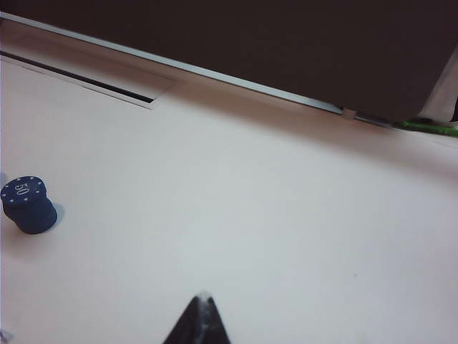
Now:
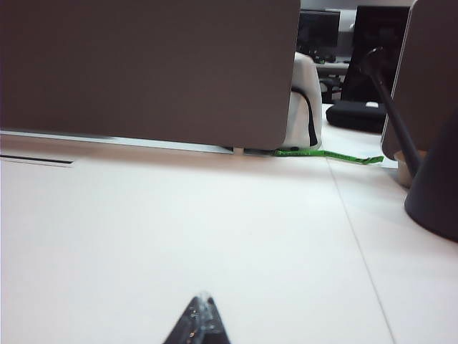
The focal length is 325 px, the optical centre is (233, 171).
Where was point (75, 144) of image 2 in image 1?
[157, 69]
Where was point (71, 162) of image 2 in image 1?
[151, 100]
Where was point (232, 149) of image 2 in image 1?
[341, 108]
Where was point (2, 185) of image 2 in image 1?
[79, 126]
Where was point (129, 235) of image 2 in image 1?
[210, 240]
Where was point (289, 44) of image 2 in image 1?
out of view
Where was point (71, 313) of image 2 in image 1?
out of view
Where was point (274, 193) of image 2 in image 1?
[393, 200]
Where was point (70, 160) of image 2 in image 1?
[151, 98]
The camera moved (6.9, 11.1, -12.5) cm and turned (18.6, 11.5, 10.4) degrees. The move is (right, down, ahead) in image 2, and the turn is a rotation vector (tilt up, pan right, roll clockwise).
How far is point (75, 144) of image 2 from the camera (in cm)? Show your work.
In image 1: (157, 69)
Lens distortion: small
Without the rotation = (157, 69) rotated by (-18.6, -11.5, -10.4) degrees = (80, 196)
Disparity in y = 196 - 144 = 52 px
Pixels from centre = 196 - 171 = 25 px
Depth = (focal length · move down - pixels from centre · move ahead) / disparity = (325 · 11.1 - 25 · (-12.5)) / 52 = (3607.5 - (-312.5)) / 52 = 3920 / 52 = 75.4 cm
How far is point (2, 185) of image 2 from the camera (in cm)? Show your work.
In image 1: (79, 126)
Lens distortion: small
Without the rotation = (79, 126) rotated by (-18.6, -11.5, -10.4) degrees = (-12, 273)
Disparity in y = 273 - 185 = 88 px
Pixels from centre = 273 - 171 = 102 px
Depth = (focal length · move down - pixels from centre · move ahead) / disparity = (325 · 11.1 - 102 · (-12.5)) / 88 = (3607.5 - (-1275)) / 88 = 4882.5 / 88 = 55.5 cm
